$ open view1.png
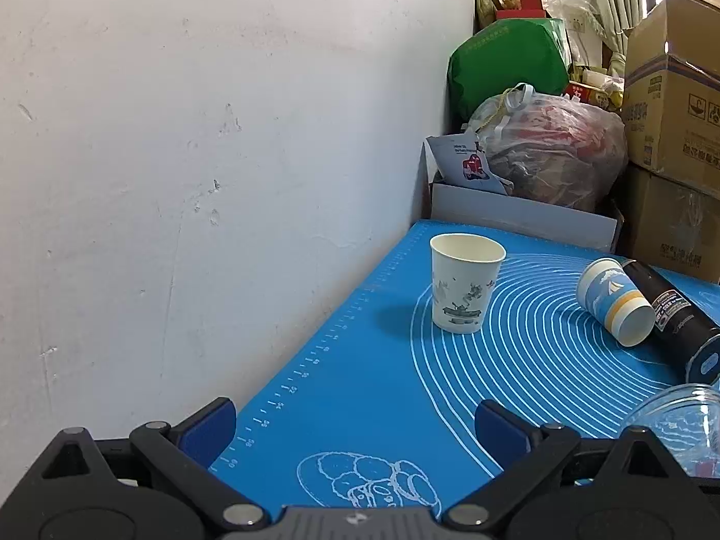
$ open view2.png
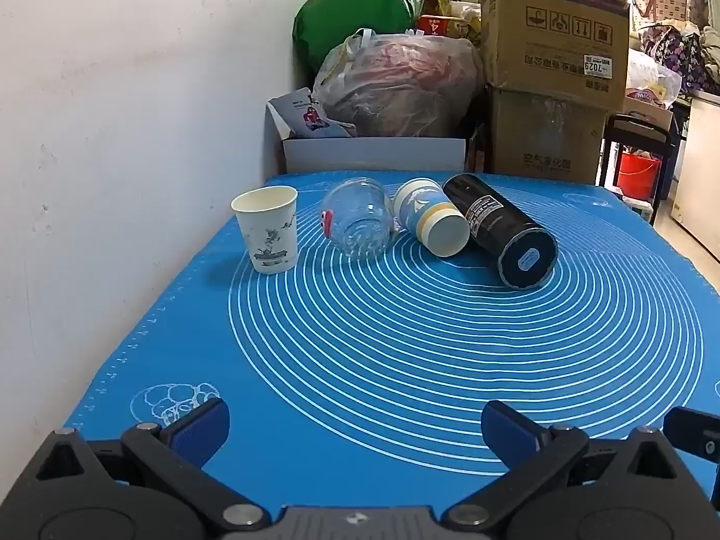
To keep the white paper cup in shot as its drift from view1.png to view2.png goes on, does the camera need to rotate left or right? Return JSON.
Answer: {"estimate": "left"}
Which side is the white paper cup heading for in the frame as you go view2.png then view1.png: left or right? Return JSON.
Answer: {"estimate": "right"}
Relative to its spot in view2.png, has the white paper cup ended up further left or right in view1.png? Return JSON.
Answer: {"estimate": "right"}
